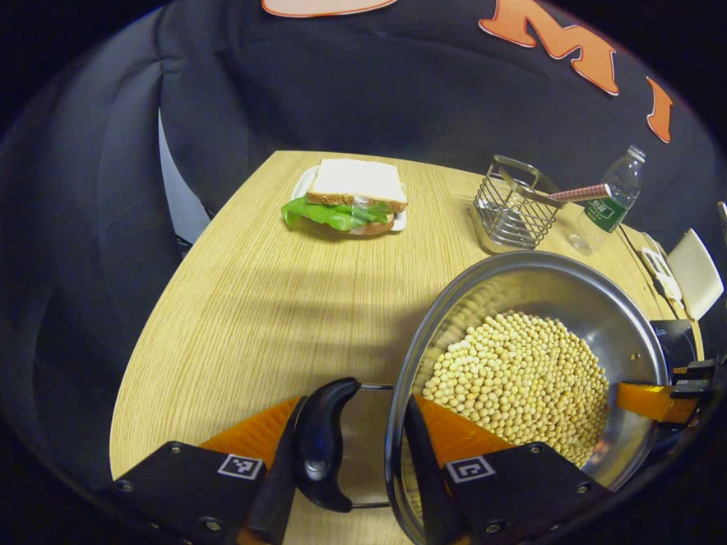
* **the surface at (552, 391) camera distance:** 0.148 m
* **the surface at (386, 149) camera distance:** 0.437 m
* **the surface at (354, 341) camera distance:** 0.186 m
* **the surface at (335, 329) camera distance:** 0.192 m
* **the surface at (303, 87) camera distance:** 0.346 m
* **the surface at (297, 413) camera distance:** 0.112 m
